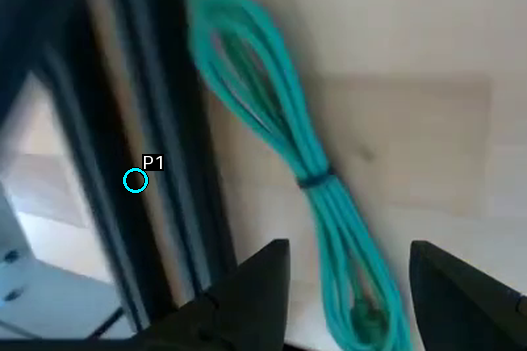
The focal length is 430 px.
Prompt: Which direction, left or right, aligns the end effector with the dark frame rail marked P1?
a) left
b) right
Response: a

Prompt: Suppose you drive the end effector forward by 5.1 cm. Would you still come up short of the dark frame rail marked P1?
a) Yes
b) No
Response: a

